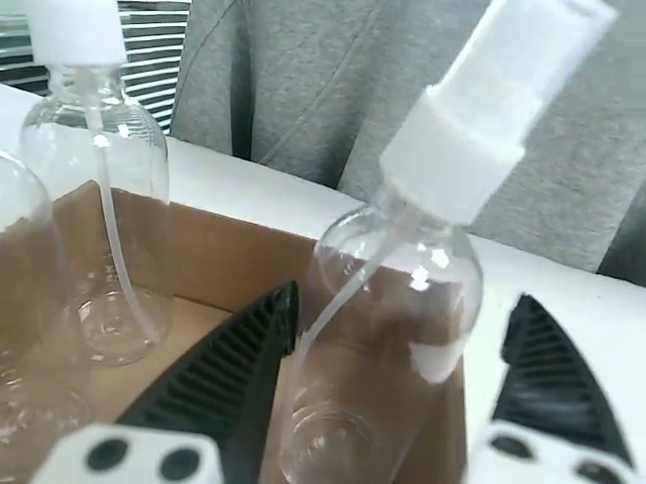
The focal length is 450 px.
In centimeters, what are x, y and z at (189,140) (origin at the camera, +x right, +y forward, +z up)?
(-13.1, 41.6, 9.3)

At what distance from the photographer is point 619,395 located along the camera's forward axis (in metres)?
0.209

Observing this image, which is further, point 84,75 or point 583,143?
point 583,143

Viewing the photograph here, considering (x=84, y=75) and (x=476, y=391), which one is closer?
(x=84, y=75)

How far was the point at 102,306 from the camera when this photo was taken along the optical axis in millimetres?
172

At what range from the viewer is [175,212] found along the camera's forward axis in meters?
0.183

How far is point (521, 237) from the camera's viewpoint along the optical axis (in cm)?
29.1

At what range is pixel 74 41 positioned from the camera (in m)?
0.122

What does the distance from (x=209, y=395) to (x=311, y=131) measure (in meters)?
0.284

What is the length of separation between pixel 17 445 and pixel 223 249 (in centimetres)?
9.5

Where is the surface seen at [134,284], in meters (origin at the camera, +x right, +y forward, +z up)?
(-0.074, 0.171, -0.016)

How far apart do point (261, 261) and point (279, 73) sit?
0.679 feet

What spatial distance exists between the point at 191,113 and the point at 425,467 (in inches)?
14.48

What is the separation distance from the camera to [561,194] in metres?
0.270

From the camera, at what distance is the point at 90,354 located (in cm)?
17.6

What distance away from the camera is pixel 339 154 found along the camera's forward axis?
13.88 inches

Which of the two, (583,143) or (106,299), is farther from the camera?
(583,143)

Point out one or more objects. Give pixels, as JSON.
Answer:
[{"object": "capped bottle", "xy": [389, 303]}]
